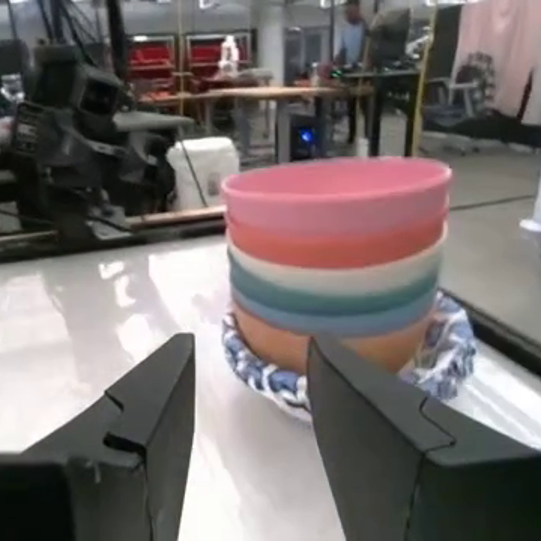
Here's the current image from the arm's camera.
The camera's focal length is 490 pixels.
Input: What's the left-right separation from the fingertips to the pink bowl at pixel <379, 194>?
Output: 8.4 centimetres to the right, approximately.
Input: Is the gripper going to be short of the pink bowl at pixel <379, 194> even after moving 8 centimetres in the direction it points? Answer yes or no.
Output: yes
